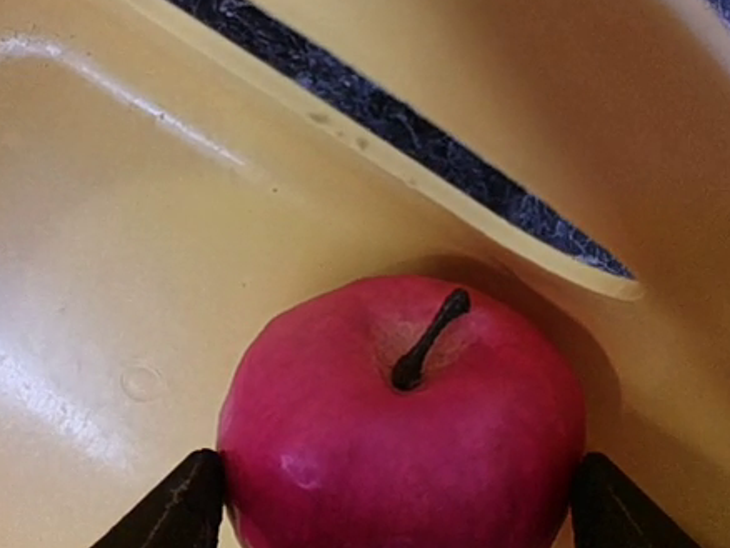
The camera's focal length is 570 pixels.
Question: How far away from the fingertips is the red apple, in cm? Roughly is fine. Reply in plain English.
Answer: That's about 2 cm.

